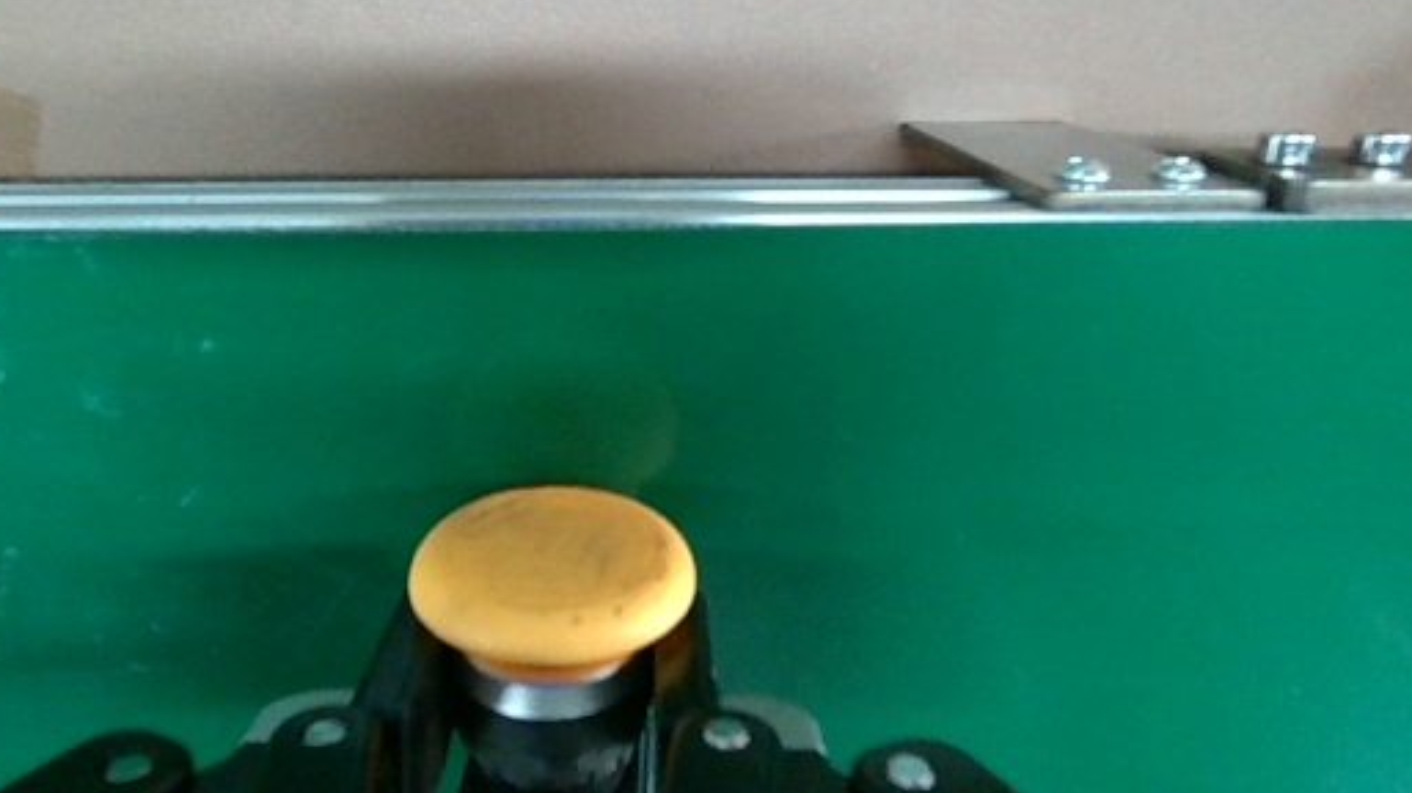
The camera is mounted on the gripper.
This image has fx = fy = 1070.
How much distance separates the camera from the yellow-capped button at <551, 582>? 13.9 centimeters
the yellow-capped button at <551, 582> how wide 3.8 centimeters
